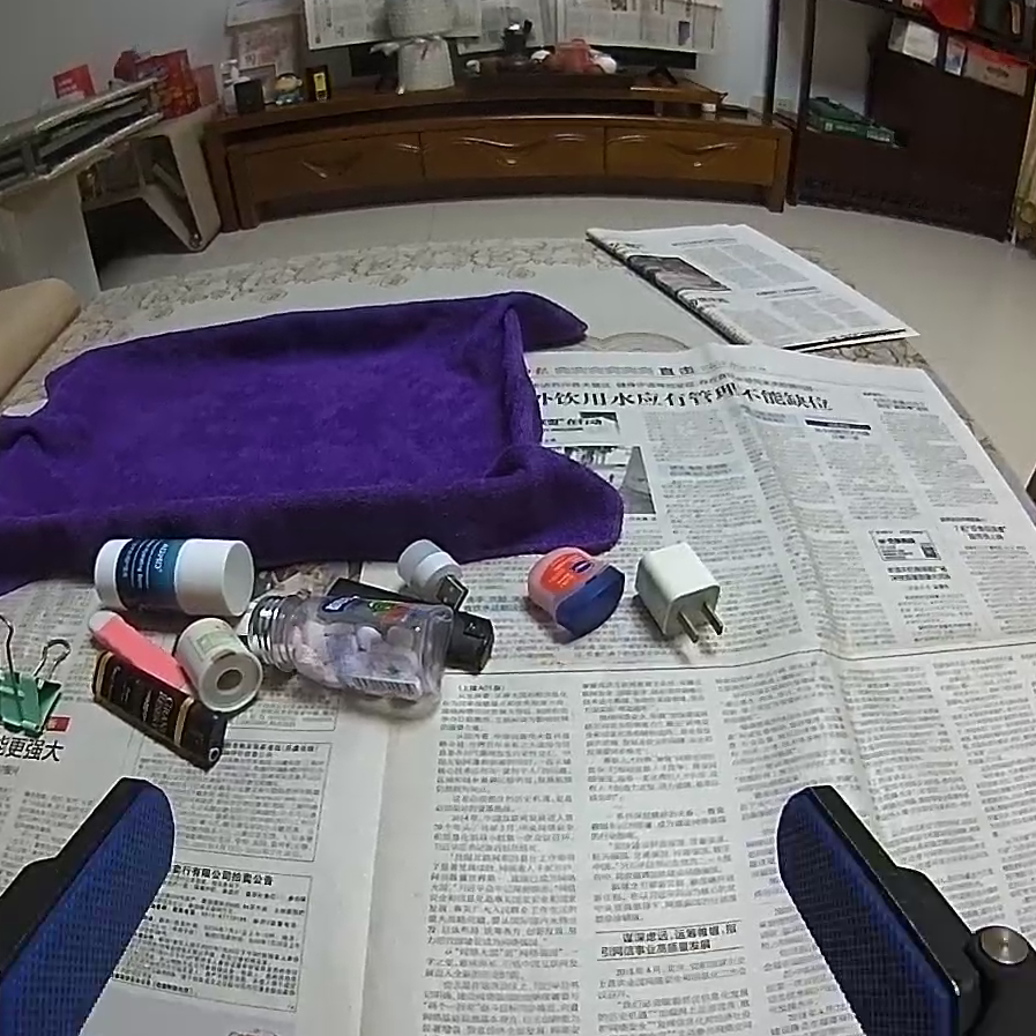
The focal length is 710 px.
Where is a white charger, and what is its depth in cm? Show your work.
Location: (678, 591)
Edge pixels: (667, 546), (690, 636)
Apparent size = √((690 − 667)² + (636 − 546)²) = 93 px
Actual size ≈ 4.0 cm
Depth = focal length × actual size / apparent size = 710 × 4.0 / 93 = 30.5 cm
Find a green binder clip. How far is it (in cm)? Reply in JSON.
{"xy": [16, 701], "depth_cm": 29.6}
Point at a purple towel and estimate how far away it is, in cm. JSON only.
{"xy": [337, 434], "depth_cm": 41.6}
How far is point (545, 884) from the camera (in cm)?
23.5
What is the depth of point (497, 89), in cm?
171.5
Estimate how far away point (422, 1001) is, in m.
0.21
